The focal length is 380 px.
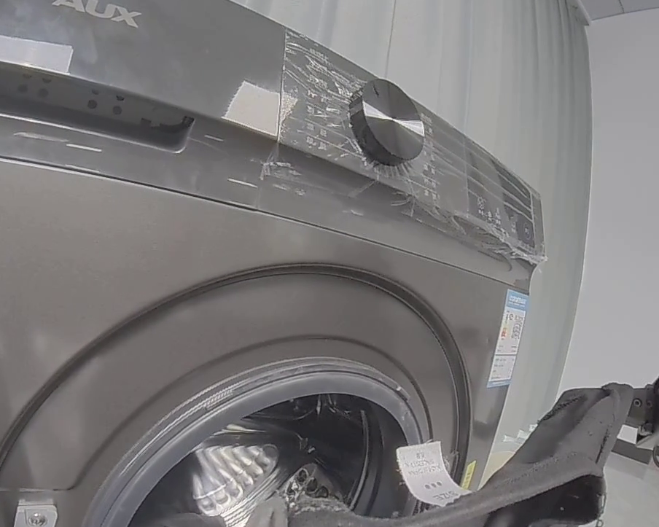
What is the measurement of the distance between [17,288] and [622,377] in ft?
8.74

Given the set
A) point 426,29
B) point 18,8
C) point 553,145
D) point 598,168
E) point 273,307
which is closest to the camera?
point 18,8

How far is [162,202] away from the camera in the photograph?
0.588ft

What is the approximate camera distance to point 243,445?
0.56 m

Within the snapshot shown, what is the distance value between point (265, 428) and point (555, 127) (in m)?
2.03

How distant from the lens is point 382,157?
0.25 m

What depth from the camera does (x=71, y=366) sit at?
0.16 metres

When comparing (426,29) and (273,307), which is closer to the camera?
(273,307)

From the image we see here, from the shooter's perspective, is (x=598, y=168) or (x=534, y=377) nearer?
(x=534, y=377)

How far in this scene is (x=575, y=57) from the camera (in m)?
2.08

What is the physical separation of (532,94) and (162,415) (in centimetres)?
199.1

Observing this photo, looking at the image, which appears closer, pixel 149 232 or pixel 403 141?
pixel 149 232

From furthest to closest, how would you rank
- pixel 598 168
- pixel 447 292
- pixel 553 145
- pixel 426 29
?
pixel 598 168, pixel 553 145, pixel 426 29, pixel 447 292

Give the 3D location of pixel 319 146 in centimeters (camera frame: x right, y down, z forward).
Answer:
(-0.5, -7.1, 22.6)

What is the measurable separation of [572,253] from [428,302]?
2193 millimetres

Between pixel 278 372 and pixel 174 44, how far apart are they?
202 millimetres

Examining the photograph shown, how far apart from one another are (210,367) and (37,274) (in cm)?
11.0

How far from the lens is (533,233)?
426 millimetres

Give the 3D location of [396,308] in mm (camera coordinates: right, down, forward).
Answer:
(54, 35, 301)

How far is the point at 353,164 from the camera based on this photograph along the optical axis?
242 millimetres

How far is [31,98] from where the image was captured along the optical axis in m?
0.14

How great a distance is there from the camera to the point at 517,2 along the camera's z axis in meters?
1.58

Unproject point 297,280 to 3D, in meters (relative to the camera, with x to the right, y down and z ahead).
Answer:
(-0.021, 0.011, 0.242)
